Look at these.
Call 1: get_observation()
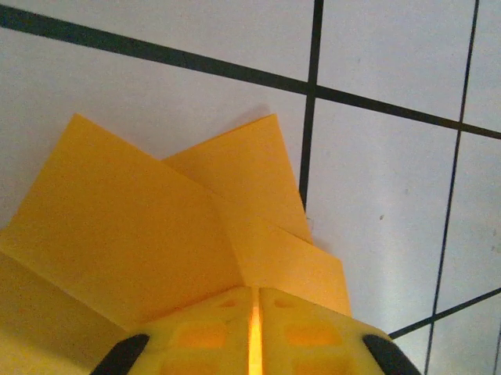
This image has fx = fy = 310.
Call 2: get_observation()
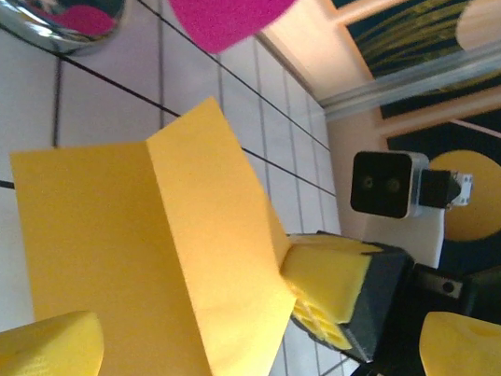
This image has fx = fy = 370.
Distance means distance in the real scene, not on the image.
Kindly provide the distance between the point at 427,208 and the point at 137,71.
Around 259 millimetres.
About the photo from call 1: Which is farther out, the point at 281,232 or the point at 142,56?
The point at 281,232.
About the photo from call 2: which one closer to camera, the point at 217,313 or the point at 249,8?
The point at 217,313.
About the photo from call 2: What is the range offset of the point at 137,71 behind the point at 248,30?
Around 53 millimetres.
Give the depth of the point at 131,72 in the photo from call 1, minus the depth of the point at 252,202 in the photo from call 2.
-80 millimetres.
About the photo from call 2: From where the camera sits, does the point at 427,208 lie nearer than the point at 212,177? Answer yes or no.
No.
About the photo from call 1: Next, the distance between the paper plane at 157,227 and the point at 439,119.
Around 134 millimetres.
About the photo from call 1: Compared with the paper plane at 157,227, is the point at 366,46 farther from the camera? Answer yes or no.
Yes.
